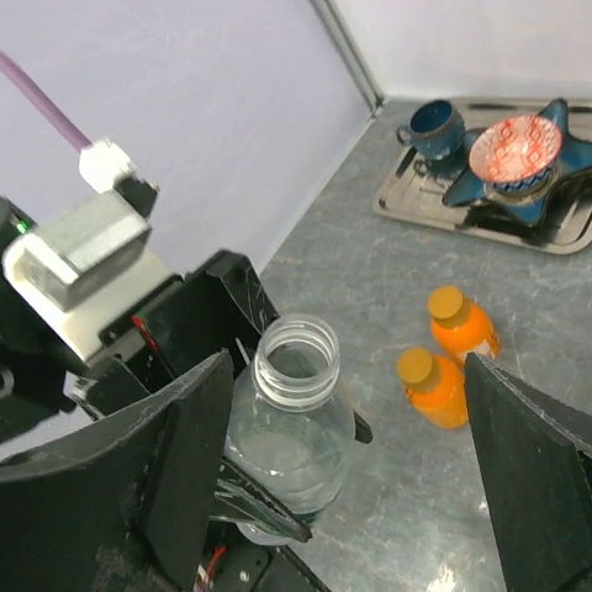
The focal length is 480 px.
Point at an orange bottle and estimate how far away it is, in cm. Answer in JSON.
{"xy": [433, 379], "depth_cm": 47.3}
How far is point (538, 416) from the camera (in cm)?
9.4
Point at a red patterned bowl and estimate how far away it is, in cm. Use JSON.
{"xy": [514, 154], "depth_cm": 67.4}
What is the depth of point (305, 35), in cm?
84.2
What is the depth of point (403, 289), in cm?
68.3
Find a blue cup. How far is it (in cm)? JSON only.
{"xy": [433, 132], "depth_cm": 72.8}
